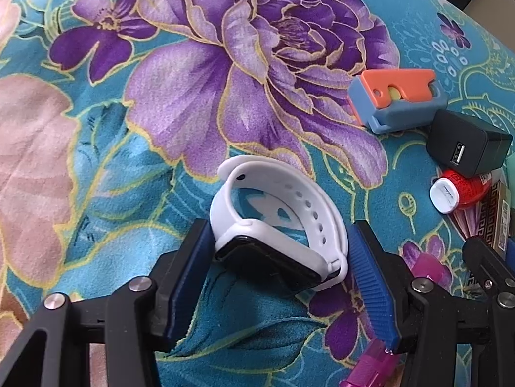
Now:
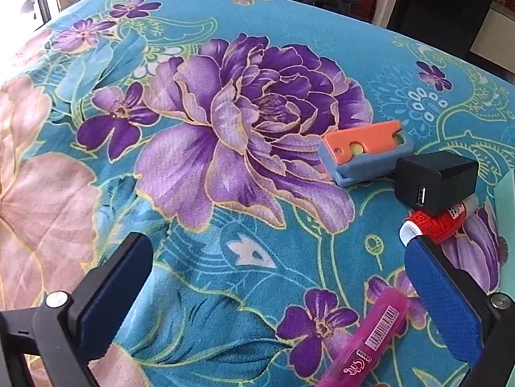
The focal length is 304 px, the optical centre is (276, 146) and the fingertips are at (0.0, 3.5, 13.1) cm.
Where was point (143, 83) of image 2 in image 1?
out of view
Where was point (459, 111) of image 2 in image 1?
[478, 72]
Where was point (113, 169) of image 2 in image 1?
[96, 94]
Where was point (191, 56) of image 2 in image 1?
out of view
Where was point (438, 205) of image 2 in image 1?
[476, 167]
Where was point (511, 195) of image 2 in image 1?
out of view
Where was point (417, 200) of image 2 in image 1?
[452, 158]
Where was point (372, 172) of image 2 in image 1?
[409, 122]
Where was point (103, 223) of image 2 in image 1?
[83, 169]
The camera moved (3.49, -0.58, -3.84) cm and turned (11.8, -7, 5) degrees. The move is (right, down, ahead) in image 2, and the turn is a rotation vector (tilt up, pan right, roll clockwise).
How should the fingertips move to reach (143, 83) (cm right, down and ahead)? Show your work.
In image 1: out of view, so can't triangulate
Depth by eye: about 23.9 cm
Right of the camera: about -11.4 cm
Down from the camera: about -5.4 cm
From the fingertips = (right, down, depth) - fingertips = (-11.4, -5.4, 23.9) - (0.0, 3.5, 13.1) = (-11.4, -8.9, 10.8) cm
Would closing now pinch that exact spot? no
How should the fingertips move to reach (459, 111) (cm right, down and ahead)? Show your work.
In image 1: (478, 72)
Lens distortion: too large to triangulate
Depth by eye: about 26.9 cm
Right of the camera: about 18.8 cm
Down from the camera: about -3.6 cm
From the fingertips = (right, down, depth) - fingertips = (18.8, -3.6, 26.9) - (0.0, 3.5, 13.1) = (18.8, -7.1, 13.8) cm
Would closing now pinch that exact spot? no
